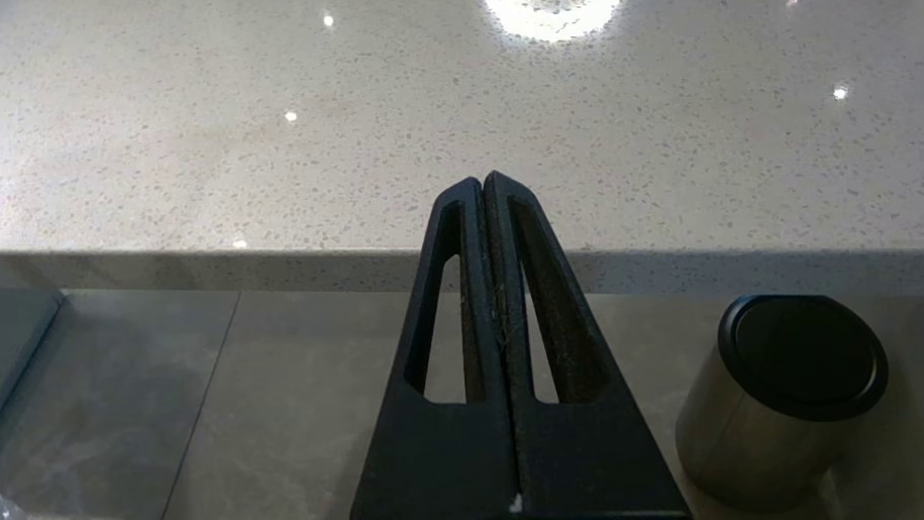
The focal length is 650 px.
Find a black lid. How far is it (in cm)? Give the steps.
Position in the image: (804, 358)
Edges: (722, 358), (885, 358)
Span in the image = 885 - 722 = 163 px
Real span ~ 20.0 cm
Depth = focal length * real span / span in the image = 650 * 20.0 / 163 = 79.8 cm
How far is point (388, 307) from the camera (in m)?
1.30
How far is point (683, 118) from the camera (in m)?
0.38
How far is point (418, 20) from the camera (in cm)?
48.8
